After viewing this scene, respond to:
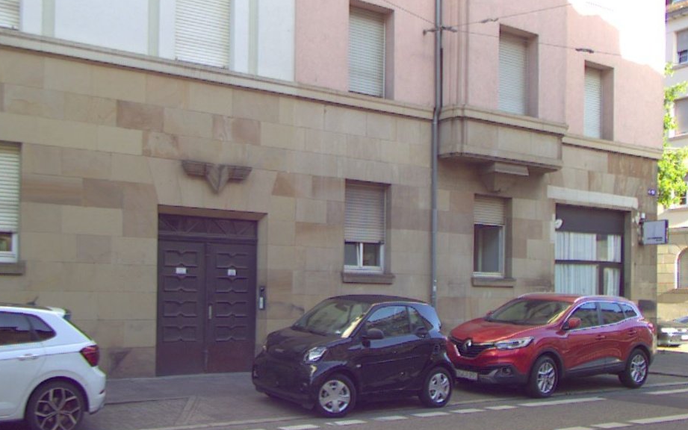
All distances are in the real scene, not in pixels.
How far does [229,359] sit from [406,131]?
20.0 ft

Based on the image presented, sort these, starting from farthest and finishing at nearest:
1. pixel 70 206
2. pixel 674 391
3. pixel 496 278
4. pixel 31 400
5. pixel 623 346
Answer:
pixel 496 278 → pixel 623 346 → pixel 674 391 → pixel 70 206 → pixel 31 400

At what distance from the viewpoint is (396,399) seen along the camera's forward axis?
1078cm

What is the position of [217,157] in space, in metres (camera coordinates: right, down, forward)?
(-2.32, -1.00, 13.30)

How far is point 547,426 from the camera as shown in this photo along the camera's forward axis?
872cm

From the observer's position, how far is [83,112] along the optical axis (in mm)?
11877

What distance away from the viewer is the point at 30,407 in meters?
7.64

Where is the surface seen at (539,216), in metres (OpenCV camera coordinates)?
(4.66, 0.07, 18.48)

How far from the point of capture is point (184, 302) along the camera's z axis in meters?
13.1

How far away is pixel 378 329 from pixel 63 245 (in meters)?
5.32

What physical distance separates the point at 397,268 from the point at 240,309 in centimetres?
372

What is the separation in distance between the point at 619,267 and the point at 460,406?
460 inches

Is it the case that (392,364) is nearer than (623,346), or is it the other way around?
(392,364)

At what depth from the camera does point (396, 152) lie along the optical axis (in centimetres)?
1590

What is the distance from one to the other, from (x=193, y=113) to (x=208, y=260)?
256 centimetres

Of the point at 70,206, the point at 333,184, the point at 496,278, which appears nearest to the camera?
the point at 70,206

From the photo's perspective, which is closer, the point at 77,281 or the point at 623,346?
the point at 77,281

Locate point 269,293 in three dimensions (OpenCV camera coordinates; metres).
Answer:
(-1.43, 1.43, 13.76)

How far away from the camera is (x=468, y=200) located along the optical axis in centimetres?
1708

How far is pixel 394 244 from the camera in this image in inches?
617

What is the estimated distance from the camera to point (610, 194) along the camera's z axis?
20.2 metres

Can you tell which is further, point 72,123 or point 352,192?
point 352,192

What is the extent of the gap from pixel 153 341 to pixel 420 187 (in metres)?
6.69
